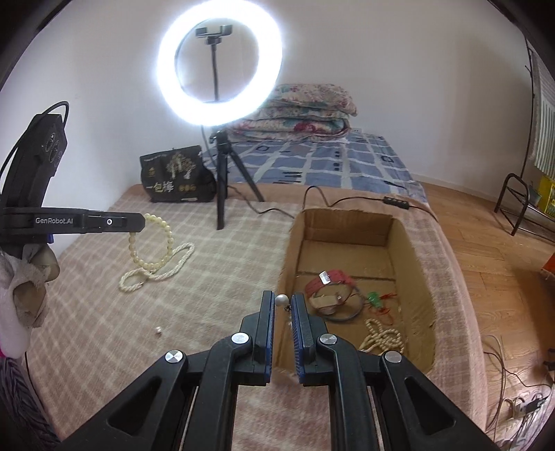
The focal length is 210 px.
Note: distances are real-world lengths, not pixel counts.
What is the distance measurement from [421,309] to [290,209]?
337mm

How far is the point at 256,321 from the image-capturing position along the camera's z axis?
9.3 cm

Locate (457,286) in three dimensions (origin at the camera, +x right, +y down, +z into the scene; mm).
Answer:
(282, 72, 247)

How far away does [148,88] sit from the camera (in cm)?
57.2

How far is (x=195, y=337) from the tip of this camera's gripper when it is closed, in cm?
18.0

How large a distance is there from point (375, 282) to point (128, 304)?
396 millimetres

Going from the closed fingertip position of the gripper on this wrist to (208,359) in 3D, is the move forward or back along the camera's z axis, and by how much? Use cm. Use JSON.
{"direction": "back", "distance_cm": 6.3}

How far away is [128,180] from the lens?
635 mm

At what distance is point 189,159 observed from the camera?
47.2cm

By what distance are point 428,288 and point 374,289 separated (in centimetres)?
9.0

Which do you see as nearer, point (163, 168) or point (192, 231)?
point (192, 231)

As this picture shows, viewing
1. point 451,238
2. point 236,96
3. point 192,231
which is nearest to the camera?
point 236,96

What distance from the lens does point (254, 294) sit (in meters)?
0.295

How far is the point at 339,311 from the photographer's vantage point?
0.259 meters

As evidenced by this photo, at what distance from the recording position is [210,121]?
13.80 inches

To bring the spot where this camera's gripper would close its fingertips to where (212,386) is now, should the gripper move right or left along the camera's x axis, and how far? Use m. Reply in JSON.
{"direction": "left", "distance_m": 0.022}

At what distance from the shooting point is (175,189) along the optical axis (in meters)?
0.517

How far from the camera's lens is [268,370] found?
0.069 metres

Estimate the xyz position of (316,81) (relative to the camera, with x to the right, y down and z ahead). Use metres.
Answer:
(0.256, -1.118, 1.168)

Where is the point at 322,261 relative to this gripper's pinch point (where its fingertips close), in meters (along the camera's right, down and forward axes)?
(0.067, -0.004, 0.202)

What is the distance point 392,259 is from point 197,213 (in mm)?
428

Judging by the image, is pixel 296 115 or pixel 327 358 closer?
pixel 327 358

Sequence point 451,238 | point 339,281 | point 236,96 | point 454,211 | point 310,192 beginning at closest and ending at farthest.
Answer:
1. point 339,281
2. point 236,96
3. point 310,192
4. point 451,238
5. point 454,211

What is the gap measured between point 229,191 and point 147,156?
274 mm

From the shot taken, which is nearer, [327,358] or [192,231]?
[327,358]

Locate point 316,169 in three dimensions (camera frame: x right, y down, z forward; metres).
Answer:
(0.129, -0.253, 0.714)

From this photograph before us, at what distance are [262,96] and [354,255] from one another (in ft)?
1.006
